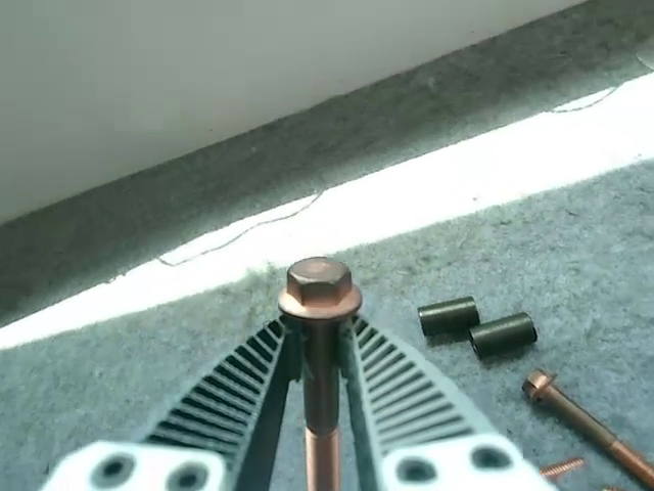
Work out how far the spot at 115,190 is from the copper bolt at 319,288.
43.5 cm.
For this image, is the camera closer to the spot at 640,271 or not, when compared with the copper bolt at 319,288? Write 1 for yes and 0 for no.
0
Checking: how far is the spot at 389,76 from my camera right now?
45.2 cm.
